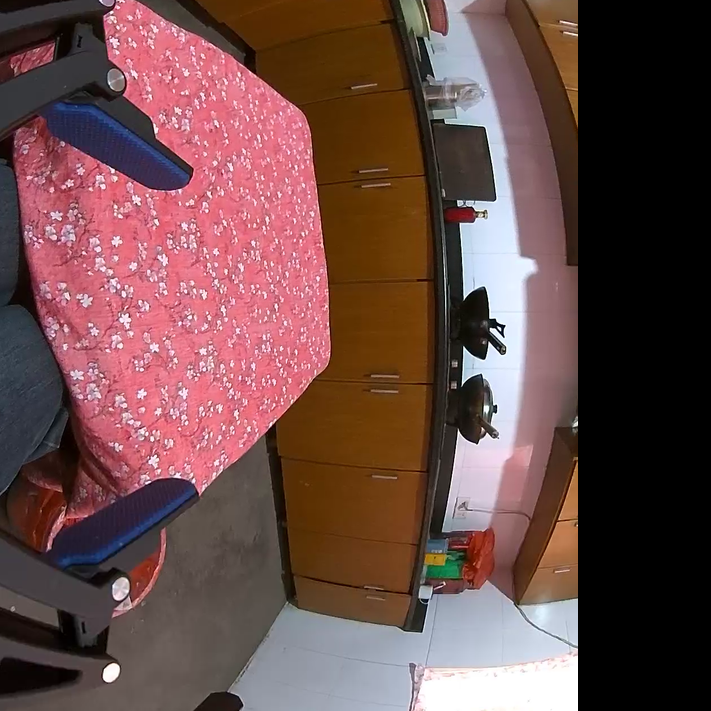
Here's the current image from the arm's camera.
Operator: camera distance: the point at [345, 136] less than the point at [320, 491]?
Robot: Yes
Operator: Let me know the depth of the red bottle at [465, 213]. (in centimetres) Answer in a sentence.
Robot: The camera depth at the red bottle at [465, 213] is 141cm.
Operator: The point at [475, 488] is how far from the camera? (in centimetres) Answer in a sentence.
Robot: From the viewpoint of this photo, the point at [475, 488] is 175cm away.
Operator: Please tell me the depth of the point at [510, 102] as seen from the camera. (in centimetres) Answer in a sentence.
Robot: The estimated depth of the point at [510, 102] from the camera is 120cm.
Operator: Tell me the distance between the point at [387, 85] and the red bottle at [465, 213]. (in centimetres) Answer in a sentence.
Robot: The actual distance between the point at [387, 85] and the red bottle at [465, 213] is close to 72cm.
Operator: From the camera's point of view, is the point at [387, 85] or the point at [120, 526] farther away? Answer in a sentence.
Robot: Between the point at [120, 526] and the point at [387, 85], the more distant from the lens is the point at [387, 85].
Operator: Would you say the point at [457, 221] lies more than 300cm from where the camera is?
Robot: No
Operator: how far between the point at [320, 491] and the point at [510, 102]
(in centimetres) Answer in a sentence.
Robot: The point at [320, 491] and the point at [510, 102] are 224cm apart.
